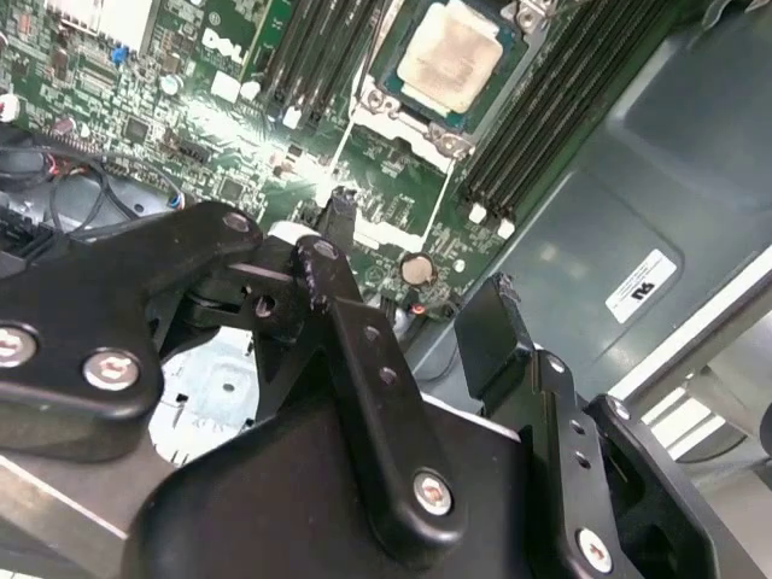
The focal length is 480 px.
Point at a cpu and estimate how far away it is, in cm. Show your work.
Position in the image: (456, 53)
Endpoints: (412, 35), (487, 81)
Size in the image = √((487 − 412)² + (81 − 35)²) = 88 px
Actual size ≈ 4.4 cm
Depth = focal length × actual size ÷ size in the image = 480 × 4.4 ÷ 88 = 24.0 cm
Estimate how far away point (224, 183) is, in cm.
27.9
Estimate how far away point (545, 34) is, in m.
0.237
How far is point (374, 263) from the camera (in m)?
0.309
